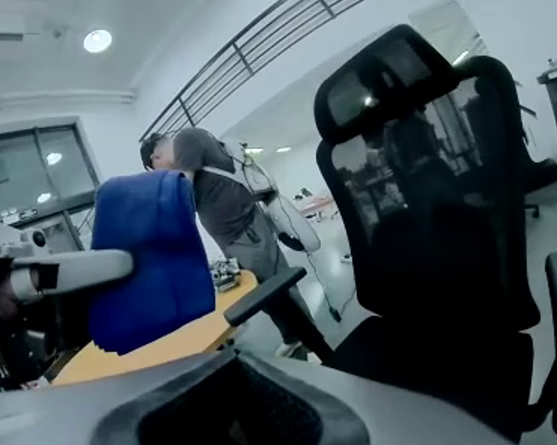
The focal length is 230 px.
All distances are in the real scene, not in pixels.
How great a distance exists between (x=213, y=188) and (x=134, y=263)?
96.2 centimetres

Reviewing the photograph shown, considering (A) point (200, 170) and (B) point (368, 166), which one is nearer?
(B) point (368, 166)

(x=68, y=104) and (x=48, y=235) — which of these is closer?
(x=48, y=235)

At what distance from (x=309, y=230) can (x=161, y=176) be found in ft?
3.678

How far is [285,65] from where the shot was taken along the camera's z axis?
3.143 m

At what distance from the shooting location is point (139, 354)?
1.948ft

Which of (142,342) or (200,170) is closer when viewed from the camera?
(142,342)

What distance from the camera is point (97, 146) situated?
3594 mm

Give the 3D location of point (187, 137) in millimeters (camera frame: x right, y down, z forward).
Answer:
(-436, -426, 1028)

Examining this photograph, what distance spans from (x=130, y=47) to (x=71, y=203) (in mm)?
3359

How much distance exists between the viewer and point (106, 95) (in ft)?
12.319

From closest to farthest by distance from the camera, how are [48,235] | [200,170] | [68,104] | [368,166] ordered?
[368,166] → [200,170] → [48,235] → [68,104]

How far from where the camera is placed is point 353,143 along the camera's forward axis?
1.983ft

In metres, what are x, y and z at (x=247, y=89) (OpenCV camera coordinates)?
(-0.451, -2.198, 3.457)

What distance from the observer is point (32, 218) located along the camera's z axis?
246.6cm

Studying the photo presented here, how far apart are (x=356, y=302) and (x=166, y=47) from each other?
538.2 centimetres

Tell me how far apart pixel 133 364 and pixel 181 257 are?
0.655 metres

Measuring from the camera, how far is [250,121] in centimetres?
385.0

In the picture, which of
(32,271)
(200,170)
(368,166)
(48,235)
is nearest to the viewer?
(32,271)

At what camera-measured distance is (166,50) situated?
11.969 feet

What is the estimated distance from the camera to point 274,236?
1236 millimetres

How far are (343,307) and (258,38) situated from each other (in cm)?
398.5

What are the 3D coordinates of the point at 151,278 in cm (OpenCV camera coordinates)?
(-9.9, 4.4, 15.7)
